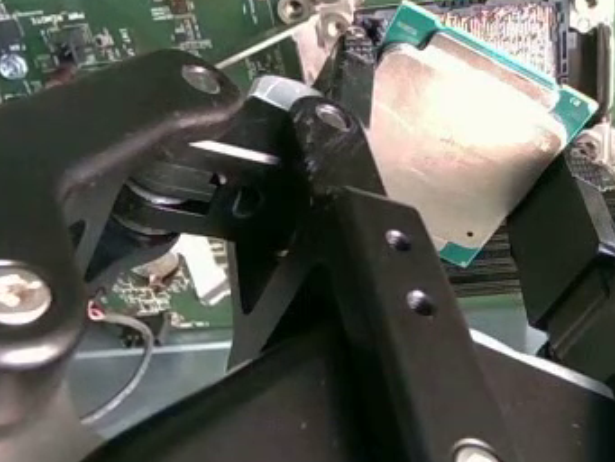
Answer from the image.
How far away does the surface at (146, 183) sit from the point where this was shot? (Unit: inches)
4.3

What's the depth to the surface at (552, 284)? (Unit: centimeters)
12.6

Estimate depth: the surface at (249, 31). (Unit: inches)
8.1

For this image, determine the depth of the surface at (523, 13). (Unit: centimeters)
18.8

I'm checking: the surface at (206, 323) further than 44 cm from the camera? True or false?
false

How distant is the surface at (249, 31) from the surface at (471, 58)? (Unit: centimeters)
8.9

